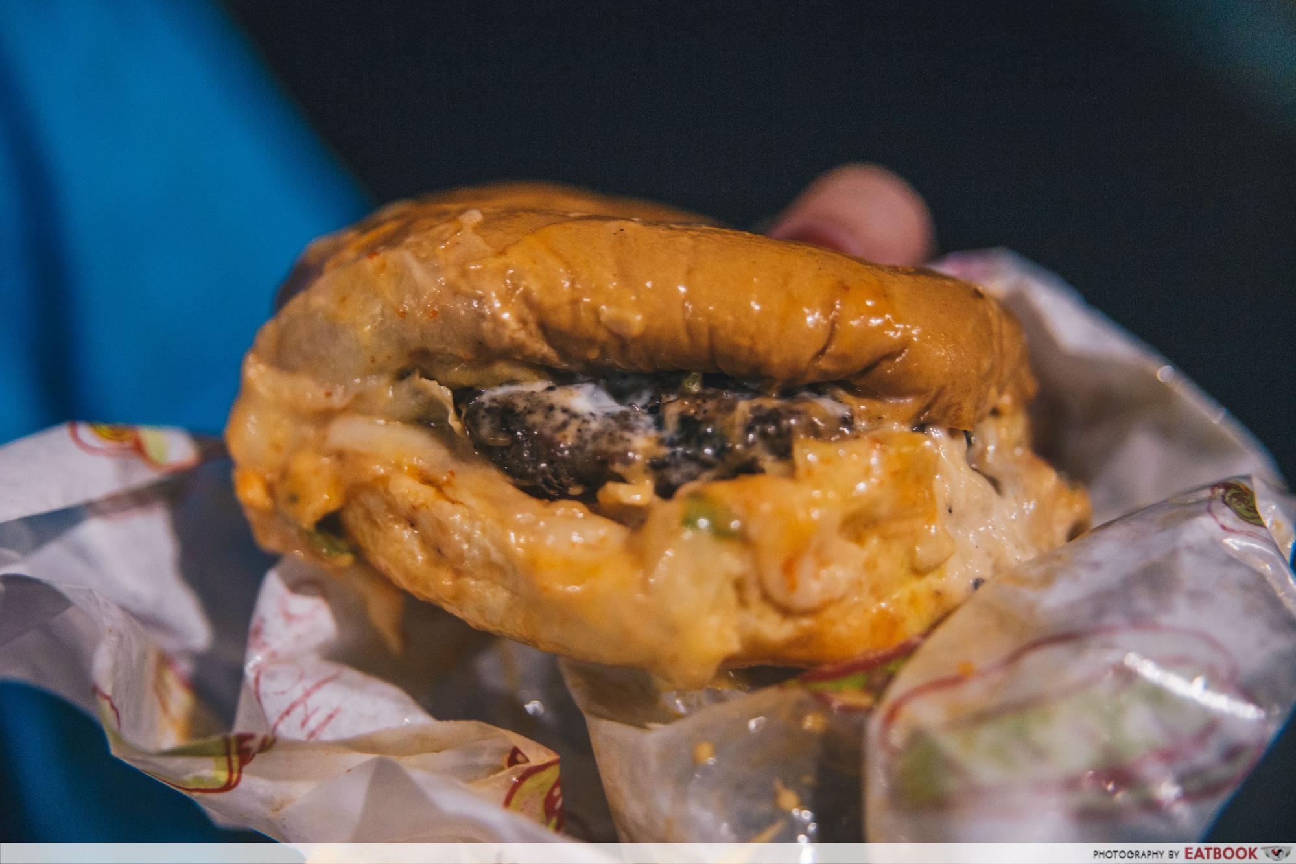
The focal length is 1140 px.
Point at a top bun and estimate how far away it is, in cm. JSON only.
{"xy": [639, 301], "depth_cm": 14.3}
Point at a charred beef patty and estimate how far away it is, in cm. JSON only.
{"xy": [642, 432], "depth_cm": 15.0}
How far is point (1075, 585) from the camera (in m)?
0.14
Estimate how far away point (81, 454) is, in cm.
18.5
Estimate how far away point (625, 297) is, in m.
0.14
